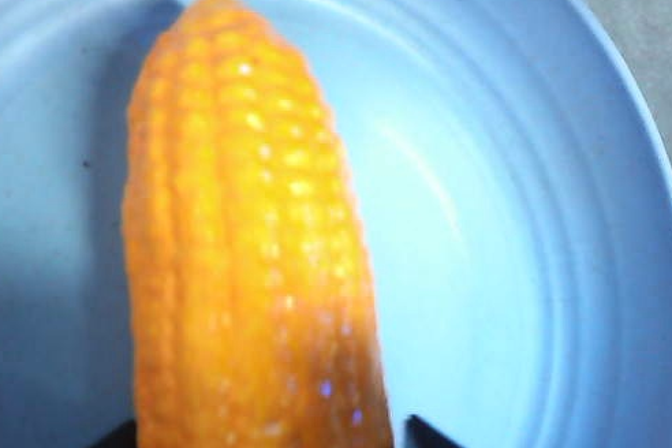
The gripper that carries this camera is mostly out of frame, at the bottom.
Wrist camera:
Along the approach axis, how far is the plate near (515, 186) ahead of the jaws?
8.1 centimeters.
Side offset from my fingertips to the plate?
7.1 centimeters right.
